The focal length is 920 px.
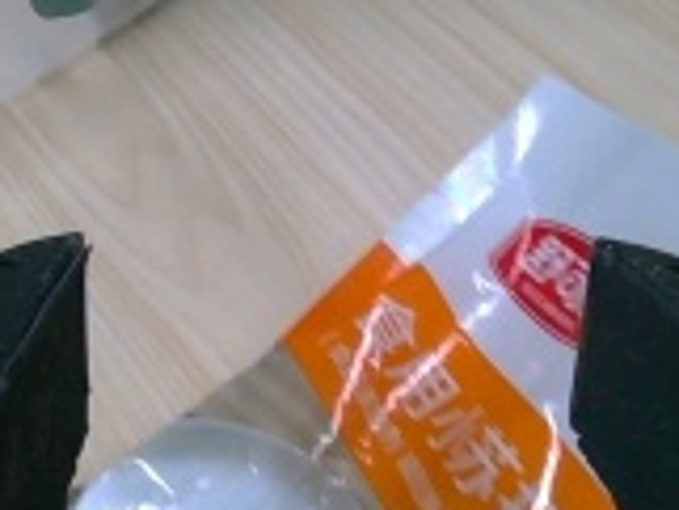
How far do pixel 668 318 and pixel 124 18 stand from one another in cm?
28.1

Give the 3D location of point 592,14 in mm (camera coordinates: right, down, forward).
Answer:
(82, -79, 308)

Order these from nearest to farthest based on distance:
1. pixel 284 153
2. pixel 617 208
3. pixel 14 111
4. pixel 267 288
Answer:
pixel 617 208, pixel 267 288, pixel 284 153, pixel 14 111

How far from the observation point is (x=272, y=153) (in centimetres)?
29.5

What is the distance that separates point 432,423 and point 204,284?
9.7 cm

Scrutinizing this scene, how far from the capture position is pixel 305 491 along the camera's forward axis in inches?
7.62

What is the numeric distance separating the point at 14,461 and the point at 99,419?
0.185 metres

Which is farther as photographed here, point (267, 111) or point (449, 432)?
point (267, 111)

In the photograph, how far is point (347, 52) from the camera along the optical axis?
31.5cm

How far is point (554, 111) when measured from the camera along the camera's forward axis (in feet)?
0.760

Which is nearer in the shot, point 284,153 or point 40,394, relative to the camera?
point 40,394

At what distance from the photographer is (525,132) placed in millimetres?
234

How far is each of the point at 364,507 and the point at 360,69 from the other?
165 millimetres

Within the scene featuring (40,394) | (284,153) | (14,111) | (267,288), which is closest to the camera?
(40,394)

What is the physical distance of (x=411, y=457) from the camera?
194 millimetres

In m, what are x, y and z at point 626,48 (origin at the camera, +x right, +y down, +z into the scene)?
(0.089, -0.065, 0.298)

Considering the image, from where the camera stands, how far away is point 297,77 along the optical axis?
0.312 m

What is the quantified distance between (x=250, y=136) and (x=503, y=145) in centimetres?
9.7

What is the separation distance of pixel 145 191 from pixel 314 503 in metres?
0.137

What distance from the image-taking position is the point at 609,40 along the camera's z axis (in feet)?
0.985

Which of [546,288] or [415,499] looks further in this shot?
[546,288]

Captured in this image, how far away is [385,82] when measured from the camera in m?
0.305

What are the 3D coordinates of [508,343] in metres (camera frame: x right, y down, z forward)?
(0.036, 0.019, 0.206)
